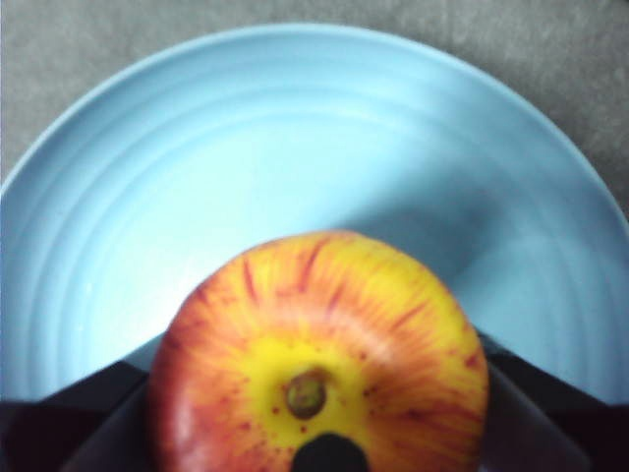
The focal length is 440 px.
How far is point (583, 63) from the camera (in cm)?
14.5
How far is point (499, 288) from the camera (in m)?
0.141
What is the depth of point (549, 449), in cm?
9.0
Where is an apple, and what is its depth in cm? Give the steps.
Location: (319, 359)
Edge pixels: (157, 352), (483, 352)
Size in pixels = 483 - 157 = 326 px
Actual size ≈ 6.6 cm
Distance = focal length · actual size / size in pixels = 440 · 6.6 / 326 = 8.9 cm
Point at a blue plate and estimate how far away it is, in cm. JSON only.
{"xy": [198, 167], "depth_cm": 14.5}
